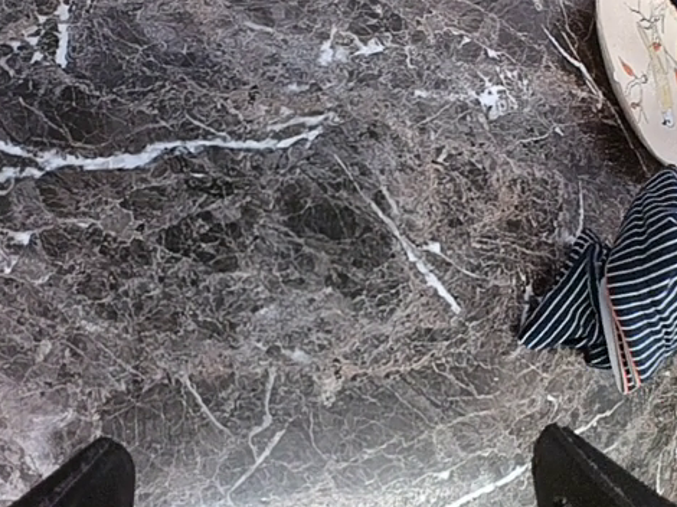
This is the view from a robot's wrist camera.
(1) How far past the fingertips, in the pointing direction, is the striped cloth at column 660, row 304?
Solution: 12.4 cm or so.
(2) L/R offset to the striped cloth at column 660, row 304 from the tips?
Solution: 18.4 cm to the right, more or less.
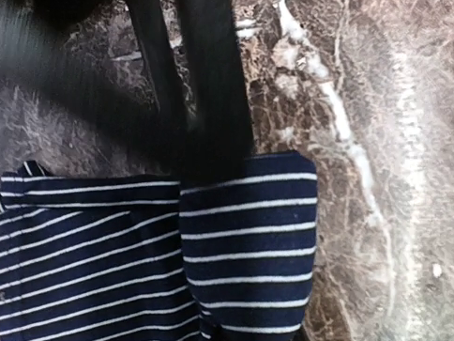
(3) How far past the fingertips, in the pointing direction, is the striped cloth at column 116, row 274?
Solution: 2.7 cm or so.
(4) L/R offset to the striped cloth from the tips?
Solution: 5.9 cm to the left, more or less.
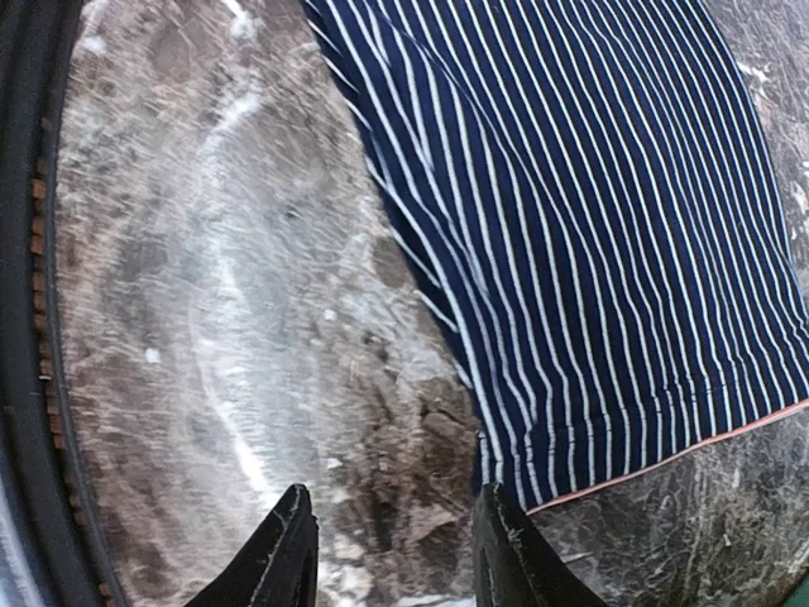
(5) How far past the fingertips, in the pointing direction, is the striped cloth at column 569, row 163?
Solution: 8.0 cm or so.
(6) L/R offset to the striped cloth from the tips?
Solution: 5.9 cm to the right, more or less.
